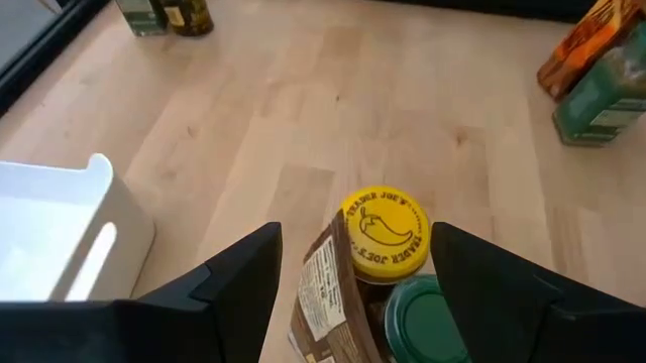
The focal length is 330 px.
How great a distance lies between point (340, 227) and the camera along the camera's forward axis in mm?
150

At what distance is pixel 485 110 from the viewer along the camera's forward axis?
341mm

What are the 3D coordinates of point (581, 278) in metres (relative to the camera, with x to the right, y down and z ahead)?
(0.199, 0.073, 0.252)

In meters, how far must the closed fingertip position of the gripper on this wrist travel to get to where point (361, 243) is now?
0.045

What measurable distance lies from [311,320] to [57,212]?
0.246 meters

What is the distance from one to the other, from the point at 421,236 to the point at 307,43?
1.039 ft

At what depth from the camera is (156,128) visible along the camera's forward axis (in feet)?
1.072

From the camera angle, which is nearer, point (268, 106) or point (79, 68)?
point (268, 106)

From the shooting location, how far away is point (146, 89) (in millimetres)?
355

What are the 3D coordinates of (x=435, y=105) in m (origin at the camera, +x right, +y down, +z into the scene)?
(0.116, -0.084, 0.344)

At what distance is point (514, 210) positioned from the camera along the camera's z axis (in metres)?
0.282

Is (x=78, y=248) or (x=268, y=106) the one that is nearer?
(x=78, y=248)

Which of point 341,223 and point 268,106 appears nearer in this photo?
point 341,223

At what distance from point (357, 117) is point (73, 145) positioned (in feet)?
0.922

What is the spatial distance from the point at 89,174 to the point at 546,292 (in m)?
0.270

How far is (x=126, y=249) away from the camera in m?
0.231

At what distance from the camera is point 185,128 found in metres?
0.327

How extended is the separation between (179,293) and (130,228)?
0.205m

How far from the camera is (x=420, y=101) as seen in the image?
0.347 meters

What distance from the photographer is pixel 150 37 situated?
400mm

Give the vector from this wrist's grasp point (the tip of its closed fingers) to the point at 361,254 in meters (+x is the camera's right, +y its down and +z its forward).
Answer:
(0.007, 0.013, 0.041)

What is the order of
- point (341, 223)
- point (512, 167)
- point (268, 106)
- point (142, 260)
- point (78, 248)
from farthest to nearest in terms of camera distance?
point (268, 106) > point (512, 167) > point (142, 260) > point (78, 248) > point (341, 223)

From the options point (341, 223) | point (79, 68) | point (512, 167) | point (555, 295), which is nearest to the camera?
point (555, 295)

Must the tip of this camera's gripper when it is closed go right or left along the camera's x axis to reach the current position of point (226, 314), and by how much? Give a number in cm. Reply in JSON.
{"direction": "left", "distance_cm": 2.9}

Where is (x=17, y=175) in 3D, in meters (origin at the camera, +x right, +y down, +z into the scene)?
(-0.232, -0.007, 0.244)

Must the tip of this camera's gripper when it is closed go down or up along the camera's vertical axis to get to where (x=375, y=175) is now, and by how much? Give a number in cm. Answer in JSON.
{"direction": "up", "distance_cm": 2.7}

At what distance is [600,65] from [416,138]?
16.1 cm
